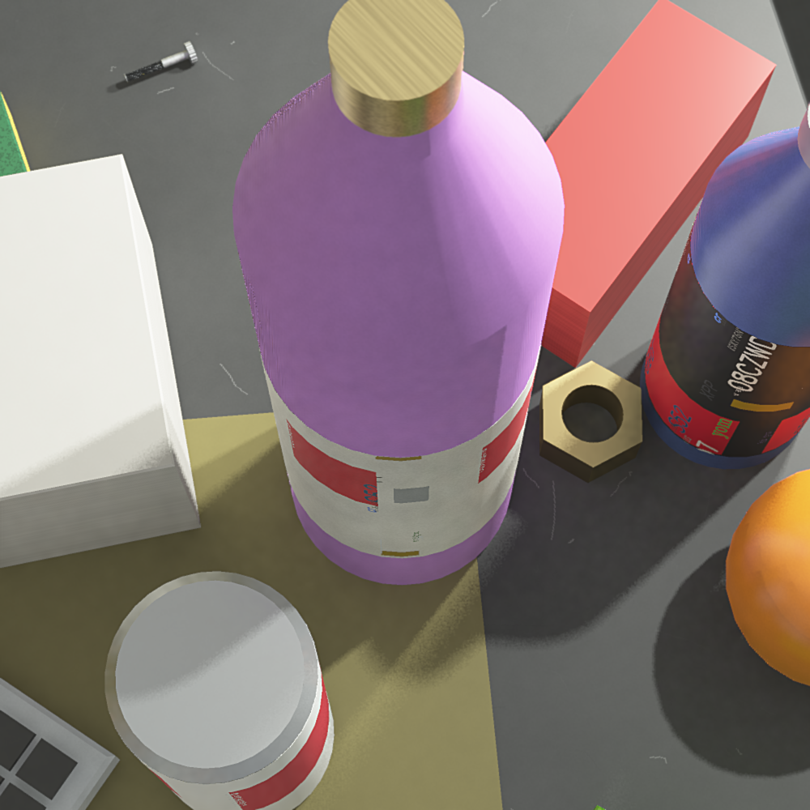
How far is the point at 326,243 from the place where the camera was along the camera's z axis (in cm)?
39.9

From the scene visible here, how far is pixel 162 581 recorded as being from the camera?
0.636 meters

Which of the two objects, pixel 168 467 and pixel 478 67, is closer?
pixel 168 467

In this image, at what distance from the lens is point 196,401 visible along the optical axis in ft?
2.174

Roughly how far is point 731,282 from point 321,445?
14.0 cm

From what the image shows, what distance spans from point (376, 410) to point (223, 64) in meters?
0.314

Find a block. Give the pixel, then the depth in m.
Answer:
[642,162], 0.636 m

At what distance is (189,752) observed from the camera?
1.613 ft

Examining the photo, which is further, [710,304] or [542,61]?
[542,61]

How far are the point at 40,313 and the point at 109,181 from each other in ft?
0.189

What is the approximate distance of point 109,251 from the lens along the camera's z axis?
1.965 ft

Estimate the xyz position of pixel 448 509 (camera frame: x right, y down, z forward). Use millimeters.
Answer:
(15, 35, 551)

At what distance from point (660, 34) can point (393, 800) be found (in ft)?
1.047

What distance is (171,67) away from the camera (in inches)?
28.25

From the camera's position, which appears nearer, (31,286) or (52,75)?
(31,286)

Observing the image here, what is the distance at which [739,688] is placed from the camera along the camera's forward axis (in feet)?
2.038

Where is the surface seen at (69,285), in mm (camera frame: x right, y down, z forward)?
(-122, -44, 594)

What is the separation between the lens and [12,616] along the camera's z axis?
0.631 m

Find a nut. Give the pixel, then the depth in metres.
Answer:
[603, 394], 0.650 metres
